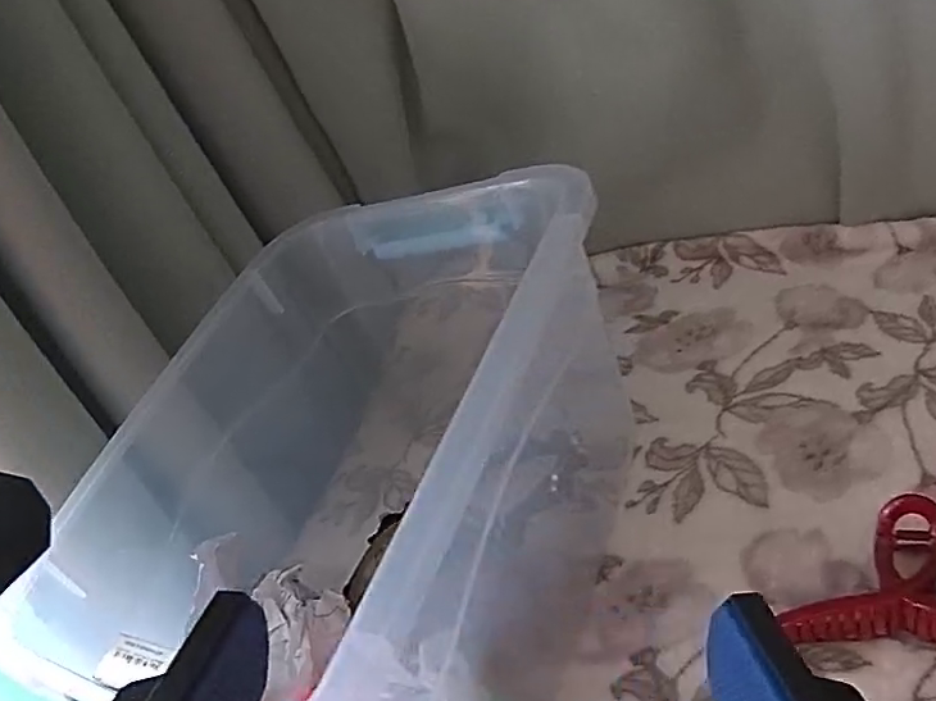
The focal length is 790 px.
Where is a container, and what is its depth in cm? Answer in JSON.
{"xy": [418, 353], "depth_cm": 49.4}
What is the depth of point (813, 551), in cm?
34.1
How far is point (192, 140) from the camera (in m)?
0.52
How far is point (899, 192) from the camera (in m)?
0.44
